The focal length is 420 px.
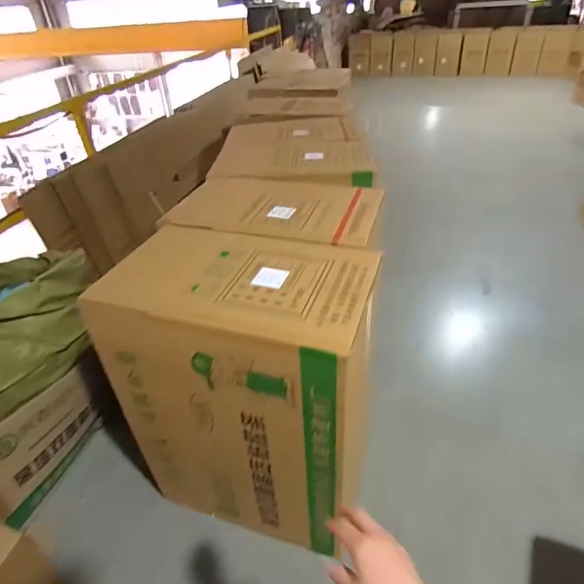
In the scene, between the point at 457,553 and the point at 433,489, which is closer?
the point at 457,553

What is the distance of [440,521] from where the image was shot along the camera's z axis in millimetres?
2186

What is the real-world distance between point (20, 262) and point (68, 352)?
469 millimetres

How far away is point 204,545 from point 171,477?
0.262 meters

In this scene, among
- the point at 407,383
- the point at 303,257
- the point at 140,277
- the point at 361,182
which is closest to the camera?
the point at 140,277

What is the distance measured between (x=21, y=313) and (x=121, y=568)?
2.988 ft

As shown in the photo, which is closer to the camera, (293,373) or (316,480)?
(293,373)

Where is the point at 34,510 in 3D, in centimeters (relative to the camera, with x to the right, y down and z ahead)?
(-96.6, 82.0, 157.3)

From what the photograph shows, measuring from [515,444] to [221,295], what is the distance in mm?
1872

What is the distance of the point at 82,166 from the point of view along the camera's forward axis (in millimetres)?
2122

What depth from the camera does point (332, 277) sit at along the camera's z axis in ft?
3.574

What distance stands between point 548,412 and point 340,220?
160.4 cm

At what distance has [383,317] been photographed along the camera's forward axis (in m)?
2.777

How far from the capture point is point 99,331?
3.359 feet

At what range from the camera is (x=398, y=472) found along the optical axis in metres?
2.393

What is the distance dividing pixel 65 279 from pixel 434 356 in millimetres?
2045

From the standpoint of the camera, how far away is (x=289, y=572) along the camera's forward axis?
1406mm

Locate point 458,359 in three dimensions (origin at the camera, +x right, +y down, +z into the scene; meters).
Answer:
(0.994, 0.404, 2.500)

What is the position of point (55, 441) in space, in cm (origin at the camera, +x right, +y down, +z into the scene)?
(-89.6, 56.6, 158.9)

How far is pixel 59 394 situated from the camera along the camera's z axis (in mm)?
1538

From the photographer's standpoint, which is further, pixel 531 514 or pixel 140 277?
pixel 531 514

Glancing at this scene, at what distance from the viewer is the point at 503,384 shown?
231.5 cm

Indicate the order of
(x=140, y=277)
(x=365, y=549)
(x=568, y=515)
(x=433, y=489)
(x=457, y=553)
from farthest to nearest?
(x=433, y=489)
(x=457, y=553)
(x=568, y=515)
(x=140, y=277)
(x=365, y=549)
